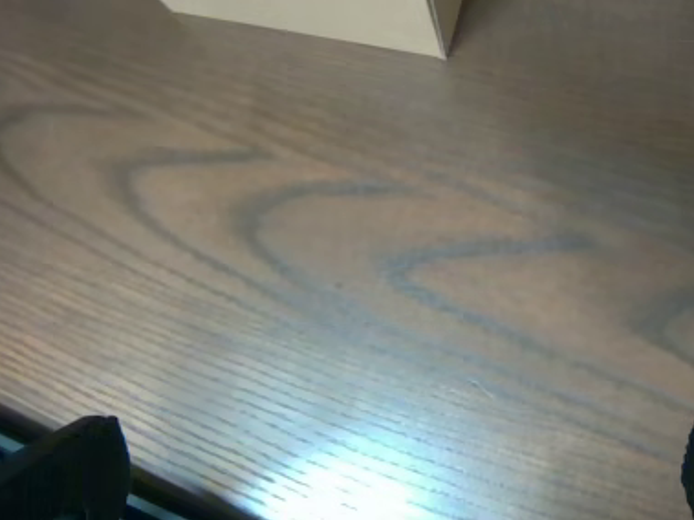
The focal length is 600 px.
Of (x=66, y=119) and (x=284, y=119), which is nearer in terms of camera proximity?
(x=284, y=119)

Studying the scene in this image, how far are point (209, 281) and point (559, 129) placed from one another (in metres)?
0.224

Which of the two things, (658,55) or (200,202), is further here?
(200,202)

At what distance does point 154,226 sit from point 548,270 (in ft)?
0.788

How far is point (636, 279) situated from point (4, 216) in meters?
0.397

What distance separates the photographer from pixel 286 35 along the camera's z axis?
37.6 centimetres

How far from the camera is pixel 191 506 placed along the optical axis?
13.83 inches

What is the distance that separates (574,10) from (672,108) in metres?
0.081

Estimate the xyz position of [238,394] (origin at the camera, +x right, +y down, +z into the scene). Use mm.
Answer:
(-61, 77, 353)

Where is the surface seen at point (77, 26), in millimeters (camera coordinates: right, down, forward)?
(-184, -161, 418)

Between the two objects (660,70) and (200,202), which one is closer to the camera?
(660,70)

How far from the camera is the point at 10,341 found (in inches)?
15.69

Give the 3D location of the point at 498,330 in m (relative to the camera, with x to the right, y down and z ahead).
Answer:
(0.083, 0.038, 0.318)

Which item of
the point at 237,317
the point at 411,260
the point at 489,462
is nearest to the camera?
the point at 489,462

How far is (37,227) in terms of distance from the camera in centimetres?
40.5

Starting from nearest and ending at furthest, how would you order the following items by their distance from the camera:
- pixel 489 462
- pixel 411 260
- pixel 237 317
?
pixel 489 462, pixel 411 260, pixel 237 317

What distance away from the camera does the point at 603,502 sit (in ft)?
0.961

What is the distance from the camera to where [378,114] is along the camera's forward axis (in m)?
0.353

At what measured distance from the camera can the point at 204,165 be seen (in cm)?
37.9

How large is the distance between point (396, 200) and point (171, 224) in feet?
0.468

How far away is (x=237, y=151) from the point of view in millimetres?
374

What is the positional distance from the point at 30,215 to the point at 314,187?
7.70 inches

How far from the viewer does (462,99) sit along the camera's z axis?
1.117ft
